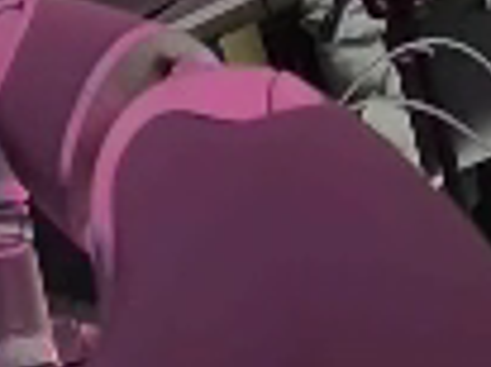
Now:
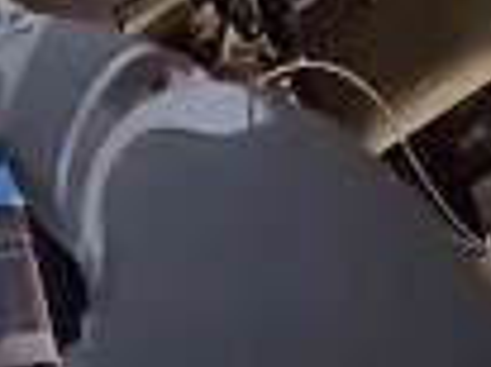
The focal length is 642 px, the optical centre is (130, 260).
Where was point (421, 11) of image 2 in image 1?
out of view
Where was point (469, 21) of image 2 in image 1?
out of view
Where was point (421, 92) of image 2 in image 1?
out of view
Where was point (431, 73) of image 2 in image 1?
out of view
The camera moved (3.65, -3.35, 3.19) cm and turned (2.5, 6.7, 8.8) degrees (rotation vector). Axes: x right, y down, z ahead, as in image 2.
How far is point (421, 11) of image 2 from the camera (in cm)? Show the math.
Match in image 1: out of view, so can't triangulate
Depth by eye ≈ 130.6 cm
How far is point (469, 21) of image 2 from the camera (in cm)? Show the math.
Match in image 1: out of view, so can't triangulate
Depth by eye ≈ 128.7 cm
